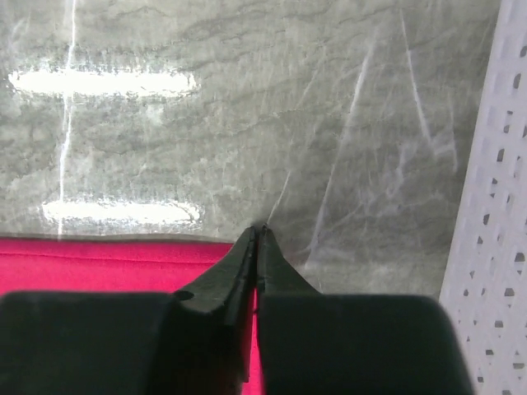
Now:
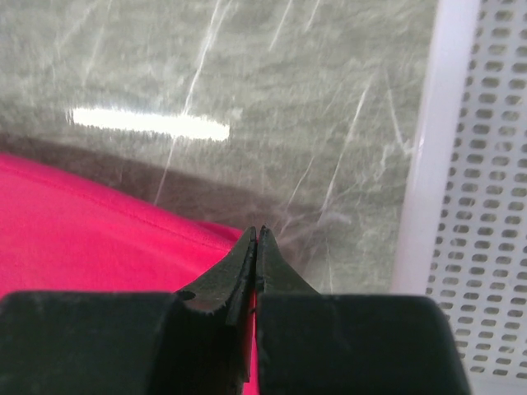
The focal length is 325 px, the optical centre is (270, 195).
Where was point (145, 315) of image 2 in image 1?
on the gripper
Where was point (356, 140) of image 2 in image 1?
[356, 140]
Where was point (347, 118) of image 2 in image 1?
[340, 107]
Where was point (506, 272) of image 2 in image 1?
out of view
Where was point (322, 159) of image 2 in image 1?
[304, 174]
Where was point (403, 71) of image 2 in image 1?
[432, 14]
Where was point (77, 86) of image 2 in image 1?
out of view
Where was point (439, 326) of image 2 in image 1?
on the gripper
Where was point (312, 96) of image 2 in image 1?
[278, 74]
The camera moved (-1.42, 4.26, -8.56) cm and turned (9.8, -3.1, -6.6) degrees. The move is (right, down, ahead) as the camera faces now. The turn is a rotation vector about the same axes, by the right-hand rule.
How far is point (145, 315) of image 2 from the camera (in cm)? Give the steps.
Match in image 1: it moves with the camera, so can't triangulate
Depth ≈ 3.3 cm
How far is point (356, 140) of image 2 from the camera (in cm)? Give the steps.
Match in image 1: (356, 140)
Lens distortion: small
Corrected for the turn = (356, 140) rotated by (-9.8, 3.1, 6.6) degrees = (377, 207)
Parallax in y = 207 - 140 = 67 px
Pixels from centre = 207 - 195 = 12 px
Depth = (focal length · move down - pixels from centre · move ahead) / parallax = (325 · 4.26 - 12 · (-8.56)) / 67 = (1384.5 - (-102.72)) / 67 = 1487.22 / 67 = 22.2 cm
